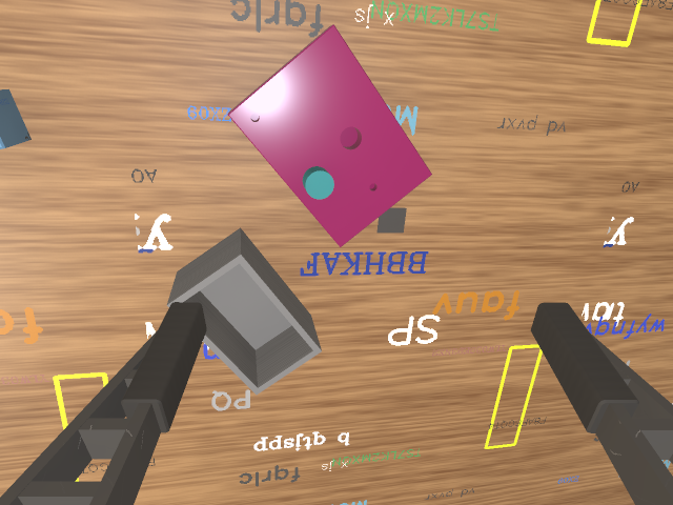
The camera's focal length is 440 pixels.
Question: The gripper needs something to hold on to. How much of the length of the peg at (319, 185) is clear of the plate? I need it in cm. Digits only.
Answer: 1.2

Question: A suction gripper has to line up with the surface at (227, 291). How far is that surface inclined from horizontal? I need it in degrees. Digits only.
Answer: 0

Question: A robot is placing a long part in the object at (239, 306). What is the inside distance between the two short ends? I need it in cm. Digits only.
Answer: 6.9

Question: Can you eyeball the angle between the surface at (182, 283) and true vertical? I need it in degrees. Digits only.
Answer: 0

